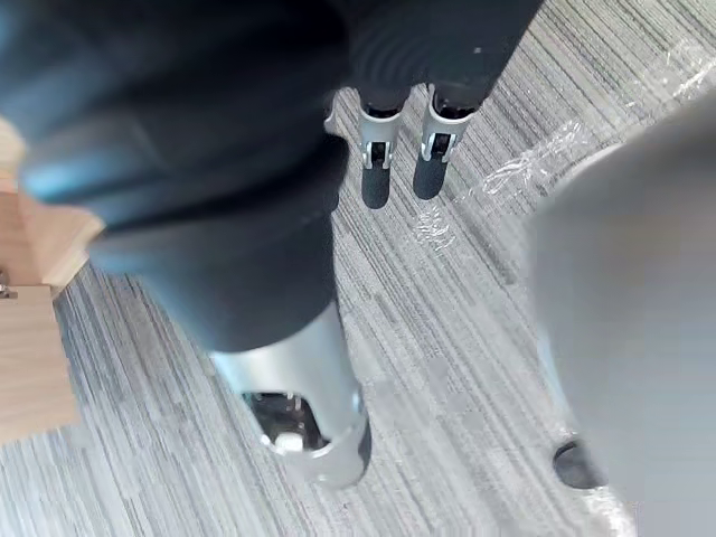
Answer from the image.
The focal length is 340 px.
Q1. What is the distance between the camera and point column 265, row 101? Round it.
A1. Maybe 0.04 meters.

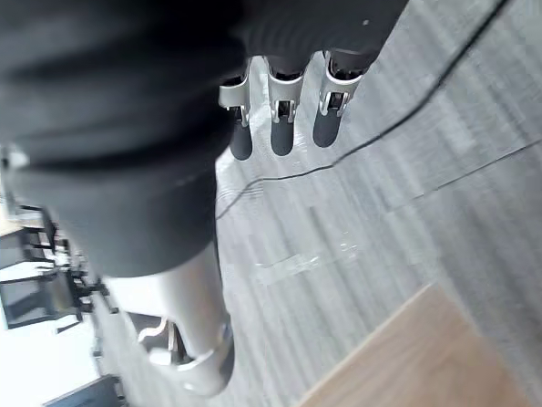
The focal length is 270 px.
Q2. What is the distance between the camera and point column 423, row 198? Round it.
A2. Maybe 0.62 meters.

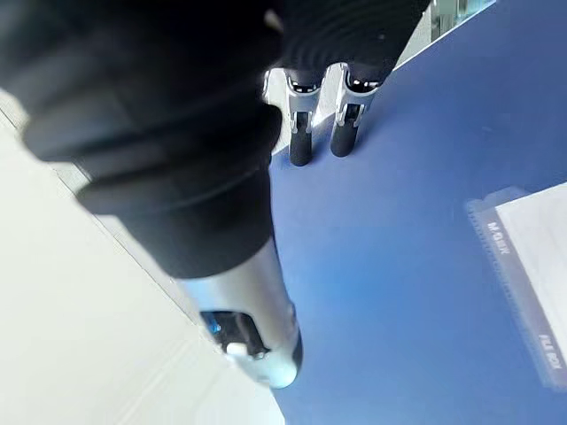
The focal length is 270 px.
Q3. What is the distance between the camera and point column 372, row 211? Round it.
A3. Maybe 0.14 meters.

